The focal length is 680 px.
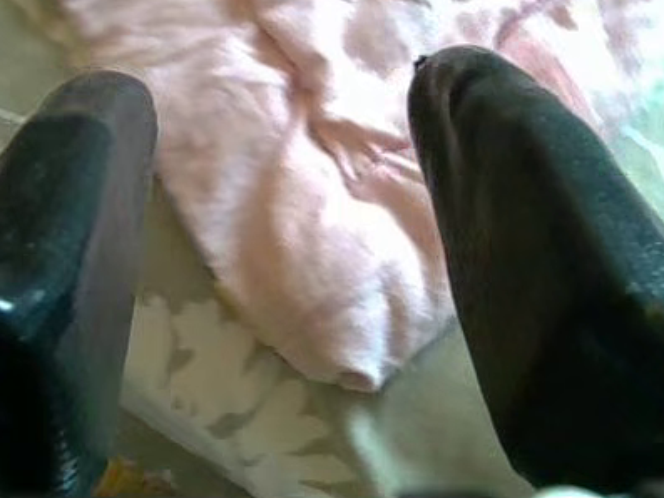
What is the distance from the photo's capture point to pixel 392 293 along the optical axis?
0.574ft

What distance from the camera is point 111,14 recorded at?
0.642 feet

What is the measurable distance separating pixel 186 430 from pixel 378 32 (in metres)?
0.137

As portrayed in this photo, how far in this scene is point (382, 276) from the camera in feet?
0.574

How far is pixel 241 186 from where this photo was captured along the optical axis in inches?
7.13

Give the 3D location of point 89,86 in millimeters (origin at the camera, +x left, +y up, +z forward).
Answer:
(31, 21, 82)

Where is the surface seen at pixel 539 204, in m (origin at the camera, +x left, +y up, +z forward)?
(-0.020, 0.004, 0.066)

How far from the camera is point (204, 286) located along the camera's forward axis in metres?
0.197

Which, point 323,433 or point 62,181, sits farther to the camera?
point 323,433

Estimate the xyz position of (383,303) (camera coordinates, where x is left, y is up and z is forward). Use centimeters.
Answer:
(-1.3, -1.4, 17.4)

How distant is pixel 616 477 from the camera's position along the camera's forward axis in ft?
0.248

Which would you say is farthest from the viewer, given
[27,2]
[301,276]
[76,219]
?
[27,2]

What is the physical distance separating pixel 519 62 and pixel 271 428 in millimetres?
130

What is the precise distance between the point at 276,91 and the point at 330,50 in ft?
0.066

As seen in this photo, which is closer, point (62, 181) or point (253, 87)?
point (62, 181)

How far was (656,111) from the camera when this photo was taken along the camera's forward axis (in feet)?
0.662

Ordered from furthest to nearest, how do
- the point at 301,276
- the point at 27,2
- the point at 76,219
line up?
the point at 27,2, the point at 301,276, the point at 76,219

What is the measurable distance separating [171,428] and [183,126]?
0.099m

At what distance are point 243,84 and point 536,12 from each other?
93 mm

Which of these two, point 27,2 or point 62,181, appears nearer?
point 62,181

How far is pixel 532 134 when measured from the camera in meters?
0.071

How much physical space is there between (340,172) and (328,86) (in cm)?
2.7

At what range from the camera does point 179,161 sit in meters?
0.186
